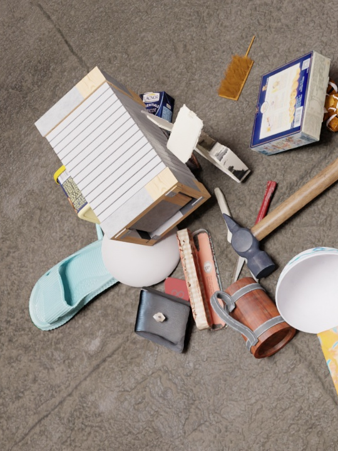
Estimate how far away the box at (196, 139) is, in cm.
99.0
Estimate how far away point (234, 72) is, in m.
1.082
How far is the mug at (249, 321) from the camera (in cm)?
91.4
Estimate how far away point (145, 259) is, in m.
1.025
